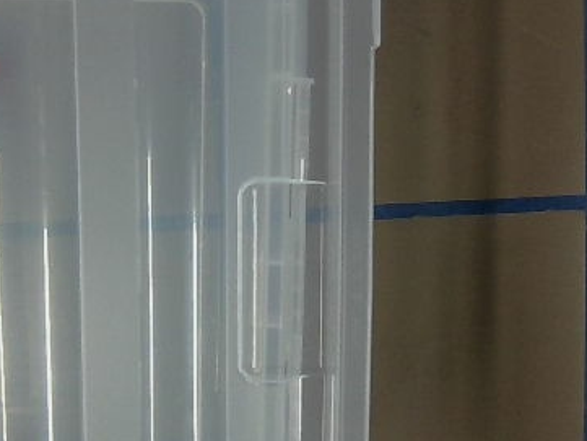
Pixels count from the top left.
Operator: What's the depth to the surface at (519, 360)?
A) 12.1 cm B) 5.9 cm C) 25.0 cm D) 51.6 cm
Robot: D)
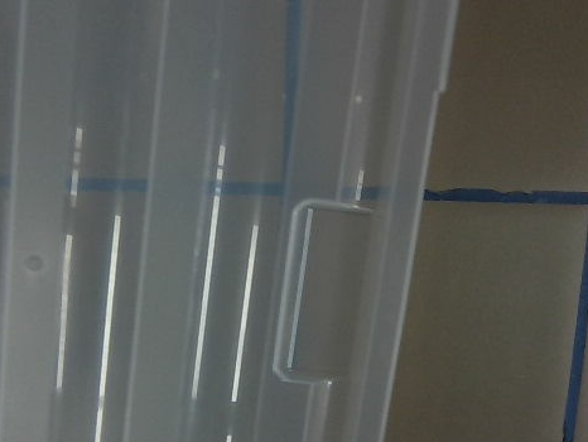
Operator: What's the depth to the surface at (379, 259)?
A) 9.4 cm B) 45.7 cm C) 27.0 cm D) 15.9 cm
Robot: B)
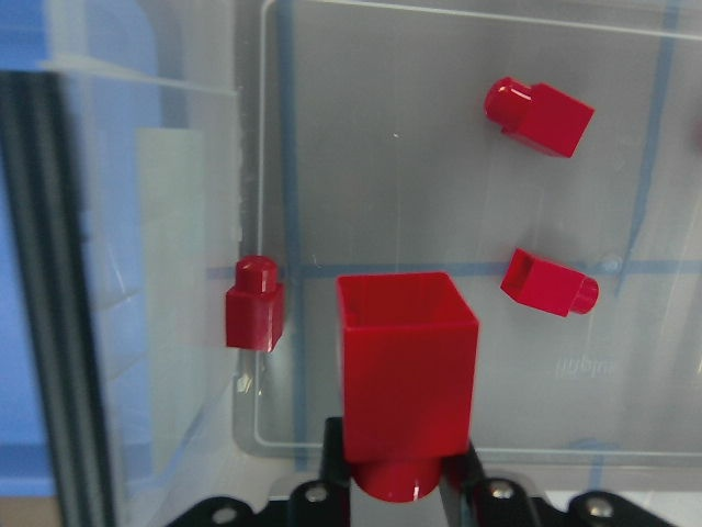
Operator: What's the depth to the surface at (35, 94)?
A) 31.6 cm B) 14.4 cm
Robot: B)
